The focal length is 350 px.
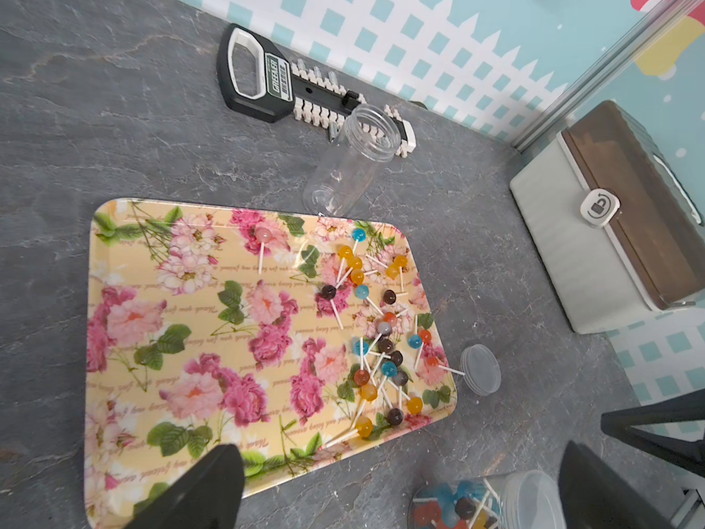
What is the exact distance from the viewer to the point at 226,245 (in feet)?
1.08

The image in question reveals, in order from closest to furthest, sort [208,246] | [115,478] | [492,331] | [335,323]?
1. [115,478]
2. [208,246]
3. [335,323]
4. [492,331]

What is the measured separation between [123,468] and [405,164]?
455mm

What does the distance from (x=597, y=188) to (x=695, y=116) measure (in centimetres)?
26.3

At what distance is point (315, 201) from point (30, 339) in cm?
24.5

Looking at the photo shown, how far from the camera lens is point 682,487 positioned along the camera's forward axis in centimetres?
52.2

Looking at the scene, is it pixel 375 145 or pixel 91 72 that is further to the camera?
pixel 91 72

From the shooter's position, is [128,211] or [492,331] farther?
[492,331]

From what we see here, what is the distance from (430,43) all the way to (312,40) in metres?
0.20

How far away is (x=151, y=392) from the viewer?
254 mm

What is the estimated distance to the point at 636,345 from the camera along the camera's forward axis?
62.1cm

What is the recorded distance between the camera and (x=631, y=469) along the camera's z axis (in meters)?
0.48

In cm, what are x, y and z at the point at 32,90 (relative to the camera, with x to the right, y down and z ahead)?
(-25.0, -12.9, 31.6)

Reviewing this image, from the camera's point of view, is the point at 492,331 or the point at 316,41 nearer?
the point at 492,331

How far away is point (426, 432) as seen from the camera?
34.3cm

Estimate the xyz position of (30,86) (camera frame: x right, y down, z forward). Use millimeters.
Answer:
(-253, -132, 317)

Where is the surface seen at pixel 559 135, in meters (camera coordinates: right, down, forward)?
(0.370, -0.215, 0.589)

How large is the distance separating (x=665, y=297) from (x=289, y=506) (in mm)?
533

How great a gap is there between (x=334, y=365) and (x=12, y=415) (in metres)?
0.20

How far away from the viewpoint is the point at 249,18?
51.8 centimetres

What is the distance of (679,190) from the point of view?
19.99 inches

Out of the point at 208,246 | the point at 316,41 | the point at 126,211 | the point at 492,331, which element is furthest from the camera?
the point at 316,41

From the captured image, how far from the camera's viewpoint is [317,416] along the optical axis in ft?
0.98
